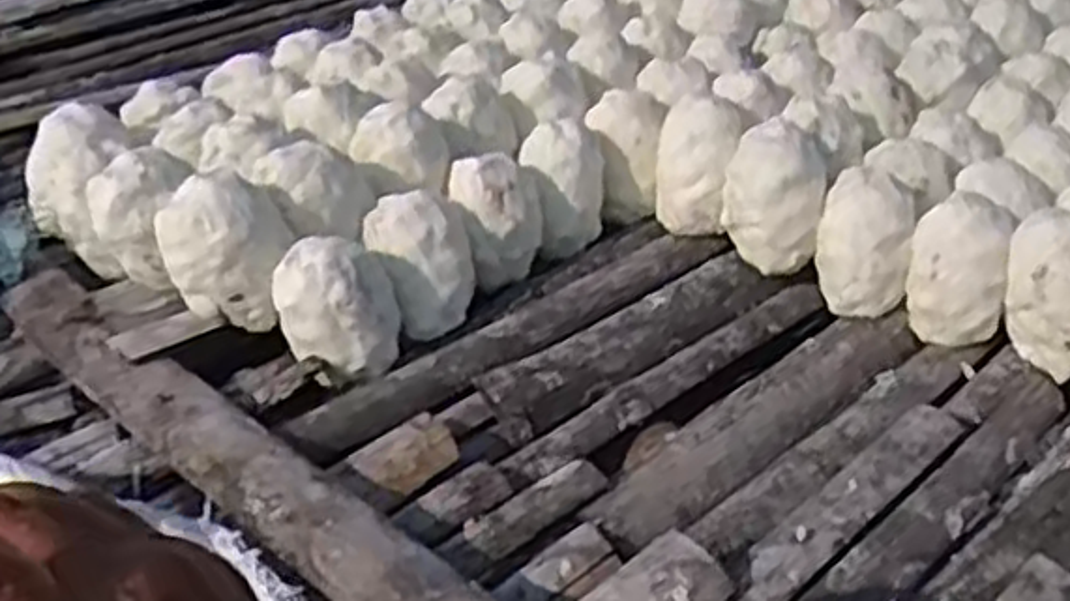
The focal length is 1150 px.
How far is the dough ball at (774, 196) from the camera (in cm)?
93.0
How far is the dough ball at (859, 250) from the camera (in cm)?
90.6
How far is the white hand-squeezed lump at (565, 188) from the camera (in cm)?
96.9
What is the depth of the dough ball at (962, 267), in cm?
88.2
